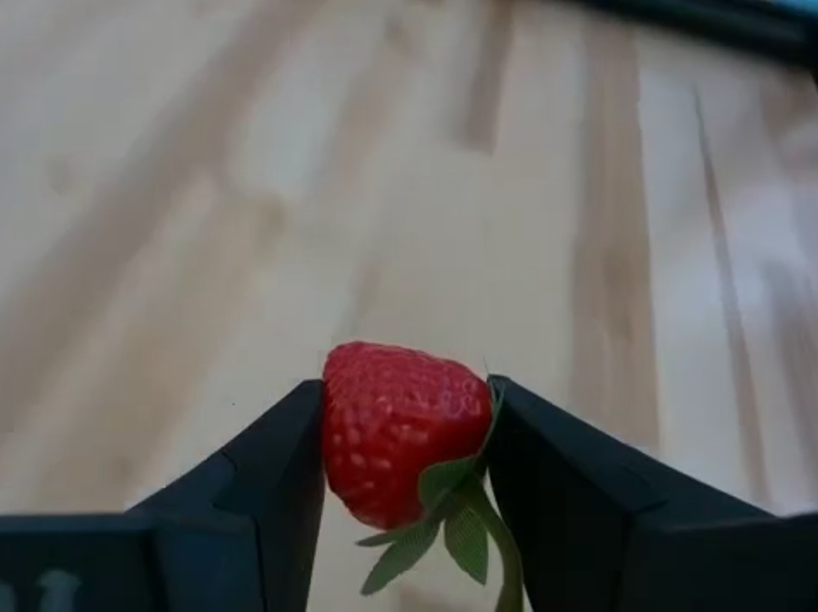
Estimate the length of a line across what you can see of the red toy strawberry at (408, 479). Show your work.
True size: about 2.5 cm
Edges: (332, 489), (481, 470)
Size in the image = sqrt((481 - 332)^2 + (489 - 470)^2) = 150 px
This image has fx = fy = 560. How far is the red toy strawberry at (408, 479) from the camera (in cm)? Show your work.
Depth = focal length * true size / size in the image = 560 * 2.5 / 150 = 9.3 cm
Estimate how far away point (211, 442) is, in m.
0.194
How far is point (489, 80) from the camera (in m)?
0.354
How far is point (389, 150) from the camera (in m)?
0.300
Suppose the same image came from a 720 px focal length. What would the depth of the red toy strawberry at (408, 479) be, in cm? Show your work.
Depth = focal length * true size / size in the image = 720 * 2.5 / 150 = 12.0 cm
